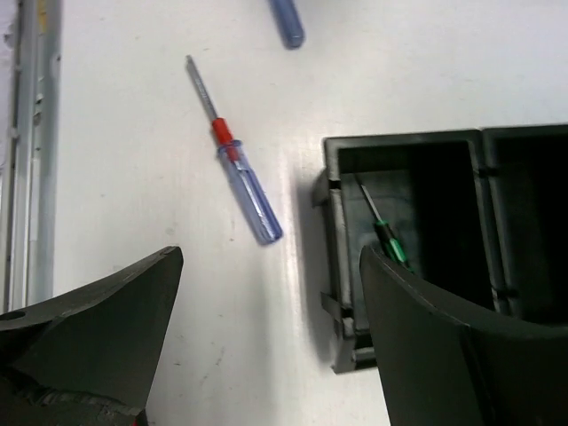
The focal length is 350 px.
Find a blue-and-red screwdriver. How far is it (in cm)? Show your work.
Location: (238, 169)
Edges: (186, 59), (272, 242)
Size in the image = sqrt((272 - 186)^2 + (242 - 59)^2) = 202 px
Physical size ≈ 19.2 cm
Depth = focal length * physical size / size in the image = 350 * 19.2 / 202 = 33.3 cm
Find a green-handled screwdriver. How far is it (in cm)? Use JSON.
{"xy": [388, 238], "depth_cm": 31.7}
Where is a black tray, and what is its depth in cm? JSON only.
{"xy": [330, 190], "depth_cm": 24.4}
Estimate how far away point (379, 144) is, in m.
0.250
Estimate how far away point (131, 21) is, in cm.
32.8
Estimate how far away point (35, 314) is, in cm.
7.6
